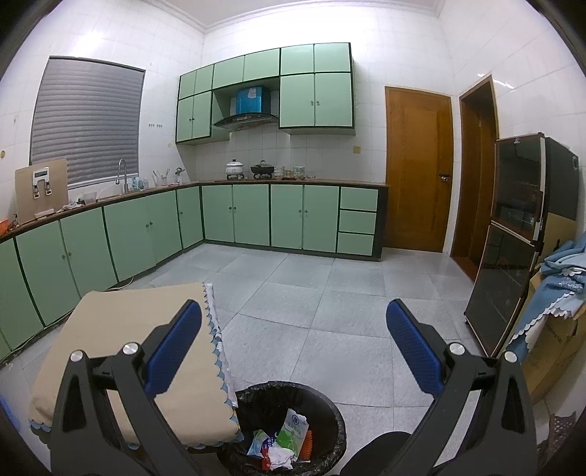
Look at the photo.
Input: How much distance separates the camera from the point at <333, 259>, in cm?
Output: Approx. 228 centimeters
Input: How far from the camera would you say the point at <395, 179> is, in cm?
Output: Approx. 240 centimeters
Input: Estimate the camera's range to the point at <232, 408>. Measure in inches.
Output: Approx. 12 inches
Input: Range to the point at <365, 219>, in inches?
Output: Approx. 84 inches
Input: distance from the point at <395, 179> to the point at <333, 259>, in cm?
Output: Approx. 121 centimeters
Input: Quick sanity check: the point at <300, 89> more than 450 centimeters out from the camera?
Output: No
